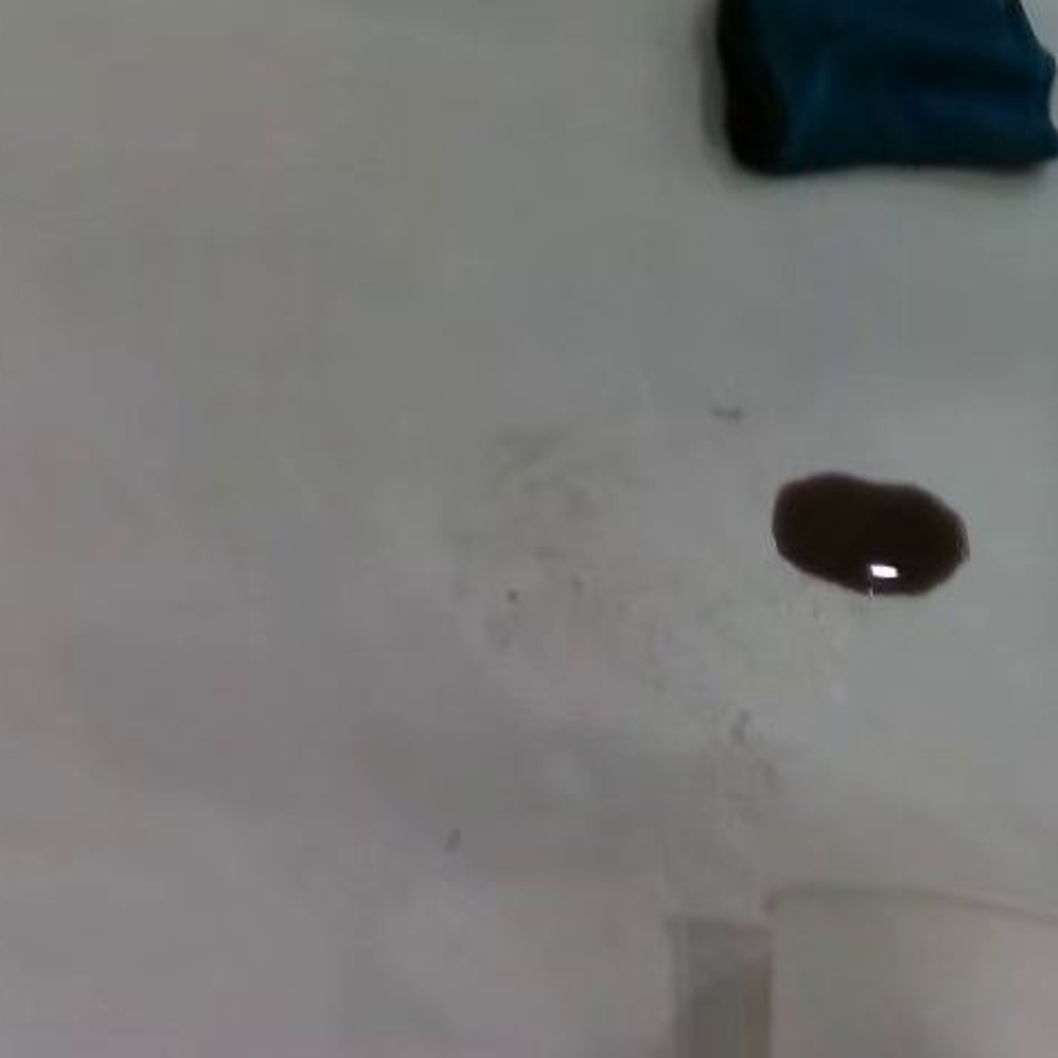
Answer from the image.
<question>Which one is less deep in the scene, the stain at pixel 869,536 or the rag at pixel 887,84?</question>
<answer>Going with the stain.</answer>
<question>What would a ruler say the stain at pixel 869,536 is, lengthwise? (Unit: inches) No need to be exact.</question>
<answer>It's about 2 in long.</answer>
<question>Give an estimate of the distance between the table at pixel 234,441 and the stain at pixel 869,536. (Unit: inches) No need to be exact.</question>
<answer>Estimated: 7 in.</answer>
<question>For this image, determine the depth of the table at pixel 234,441. (Unit: inches) No need to be exact.</question>
<answer>Maybe 15 in.</answer>
